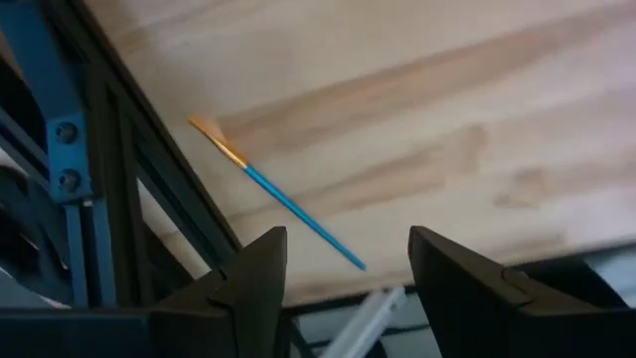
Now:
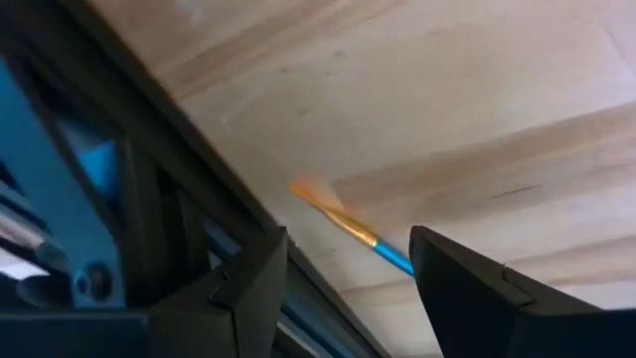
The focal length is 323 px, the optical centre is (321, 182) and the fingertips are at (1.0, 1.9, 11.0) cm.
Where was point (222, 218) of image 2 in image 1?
[146, 136]
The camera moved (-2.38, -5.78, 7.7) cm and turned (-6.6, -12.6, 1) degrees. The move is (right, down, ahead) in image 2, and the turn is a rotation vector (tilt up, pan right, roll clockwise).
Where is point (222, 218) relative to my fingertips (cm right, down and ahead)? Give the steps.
In image 1: (146, 136)
Lens distortion: small
Corrected for the turn = (146, 136) rotated by (6.6, 12.6, -1) degrees = (226, 105)
Shift in y = 105 - 218 = -113 px
Pixels from centre = 105 - 182 = -77 px
Depth = (focal length × move down - pixels from centre × move ahead) / shift = (323 × (-5.78) - (-77) × 7.7) / (-113) = (-1866.94 - (-592.9)) / (-113) = -1274.04 / (-113) = 11.3 cm
Right of the camera = (x - centre x) × depth / focal length = (222 - 321) × 11.3 / 323 = -3.5 cm
Down from the camera = (y - centre y) × depth / focal length = (218 - 182) × 11.3 / 323 = 1.3 cm
Offset = (right, down, depth) - fingertips = (-3.5, 1.3, 11.3) - (1.0, 1.9, 11.0) = (-4.5, -0.6, 0.3) cm
Between the fingers? maybe
